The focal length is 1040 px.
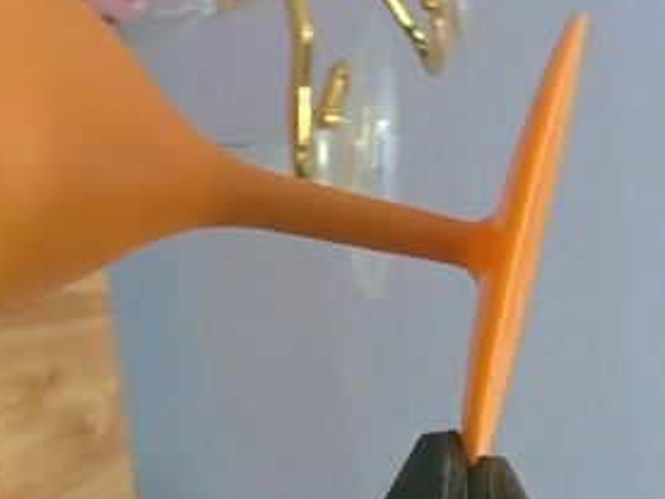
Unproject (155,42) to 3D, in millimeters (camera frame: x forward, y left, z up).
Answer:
(912, 144, 172)

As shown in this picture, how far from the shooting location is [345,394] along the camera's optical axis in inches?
34.67

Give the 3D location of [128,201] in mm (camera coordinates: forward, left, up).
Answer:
(166, 31, 7)

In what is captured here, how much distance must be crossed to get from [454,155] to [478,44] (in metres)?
0.091

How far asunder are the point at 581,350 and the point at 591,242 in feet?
0.291

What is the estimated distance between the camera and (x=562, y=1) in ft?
2.732

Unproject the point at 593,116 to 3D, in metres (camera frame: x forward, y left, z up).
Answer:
(0.827, -0.211, 0.106)

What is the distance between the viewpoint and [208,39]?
902 mm

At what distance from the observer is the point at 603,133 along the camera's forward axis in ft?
2.707

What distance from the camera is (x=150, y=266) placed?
92.1 cm

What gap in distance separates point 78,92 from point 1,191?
20mm

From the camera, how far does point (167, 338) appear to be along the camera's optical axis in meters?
0.918

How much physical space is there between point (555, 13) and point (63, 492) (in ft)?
1.713

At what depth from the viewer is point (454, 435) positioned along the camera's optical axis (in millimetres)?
143

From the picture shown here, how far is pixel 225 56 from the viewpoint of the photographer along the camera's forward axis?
2.950ft

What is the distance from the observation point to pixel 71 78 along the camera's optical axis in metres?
0.164

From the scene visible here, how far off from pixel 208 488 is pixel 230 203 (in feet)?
2.556
